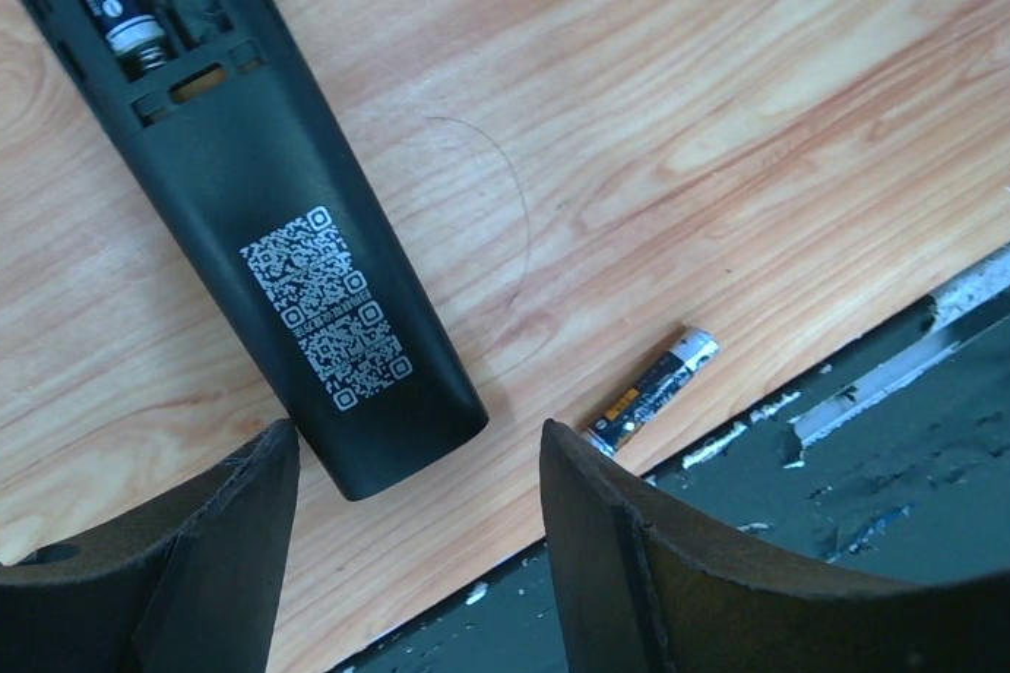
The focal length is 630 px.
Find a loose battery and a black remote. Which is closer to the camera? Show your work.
Loose battery: at (651, 392), depth ~ 16.2 cm
Black remote: at (291, 218), depth ~ 12.3 cm
Compare the depths: 12.3 < 16.2
Closer: black remote
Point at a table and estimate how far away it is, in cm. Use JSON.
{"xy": [744, 147], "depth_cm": 15.6}
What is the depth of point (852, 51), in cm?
15.5
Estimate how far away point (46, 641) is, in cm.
5.0
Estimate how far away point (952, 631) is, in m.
0.04
